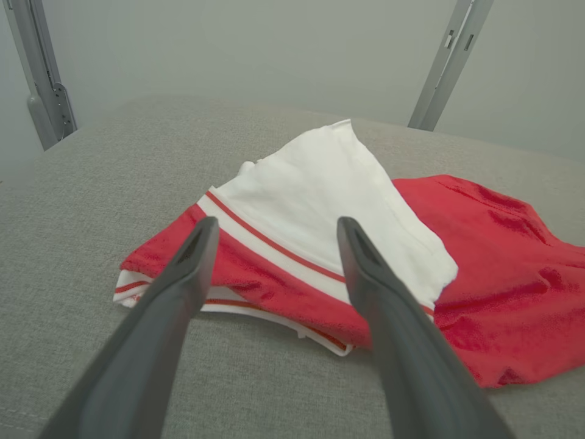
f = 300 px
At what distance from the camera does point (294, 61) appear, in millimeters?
In camera coordinates, point (294, 61) has a depth of 723 millimeters.
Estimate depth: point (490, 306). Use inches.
Seen from the camera, point (490, 306) lies at a depth of 8.5 inches.
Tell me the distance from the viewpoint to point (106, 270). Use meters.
Seen from the camera, point (106, 270) lies at a depth of 0.200 meters.
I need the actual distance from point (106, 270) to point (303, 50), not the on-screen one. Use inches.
Between point (106, 270) and point (303, 50), the distance is 27.3 inches.
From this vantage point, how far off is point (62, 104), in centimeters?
In this image, the depth of point (62, 104) is roughly 75.7 centimeters.
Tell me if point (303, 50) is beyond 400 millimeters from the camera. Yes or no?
yes
